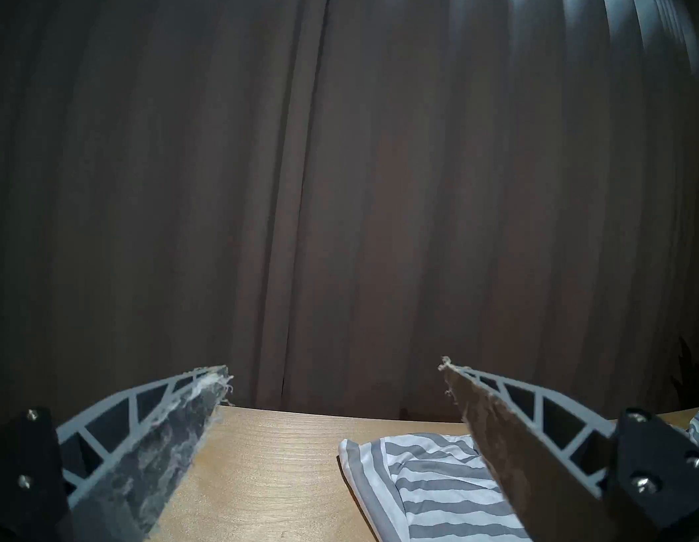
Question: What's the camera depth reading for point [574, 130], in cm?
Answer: 100.1 cm

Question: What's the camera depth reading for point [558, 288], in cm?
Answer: 106.0 cm

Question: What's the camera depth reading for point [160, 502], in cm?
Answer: 6.9 cm

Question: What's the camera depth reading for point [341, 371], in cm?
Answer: 100.1 cm

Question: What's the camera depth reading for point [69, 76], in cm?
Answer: 80.4 cm

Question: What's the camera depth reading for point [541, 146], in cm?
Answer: 100.6 cm

